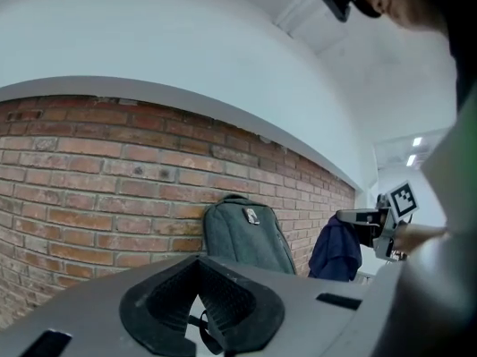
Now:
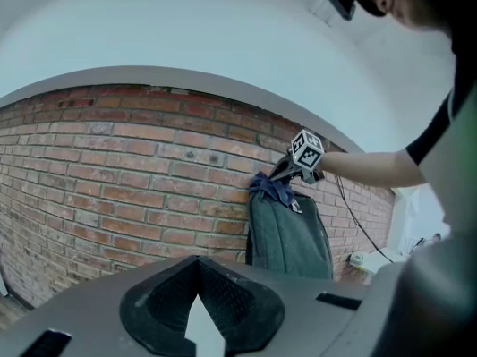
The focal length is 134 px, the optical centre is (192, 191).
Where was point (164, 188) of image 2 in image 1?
[111, 208]
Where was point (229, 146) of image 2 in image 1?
[180, 159]
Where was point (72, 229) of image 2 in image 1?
[23, 256]
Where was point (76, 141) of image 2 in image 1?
[22, 159]
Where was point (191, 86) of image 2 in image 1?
[141, 97]
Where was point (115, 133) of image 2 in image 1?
[60, 149]
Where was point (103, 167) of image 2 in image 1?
[47, 188]
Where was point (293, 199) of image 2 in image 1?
[251, 210]
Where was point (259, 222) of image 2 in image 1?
[212, 240]
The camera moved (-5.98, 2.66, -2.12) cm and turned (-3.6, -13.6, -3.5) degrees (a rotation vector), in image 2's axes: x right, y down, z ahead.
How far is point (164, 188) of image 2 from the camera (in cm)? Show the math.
Match in image 1: (111, 208)
Lens distortion: too large to triangulate
Estimated depth: about 45.1 cm
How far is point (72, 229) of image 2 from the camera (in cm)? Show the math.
Match in image 1: (23, 256)
Lens distortion: too large to triangulate
Estimated depth: about 42.5 cm
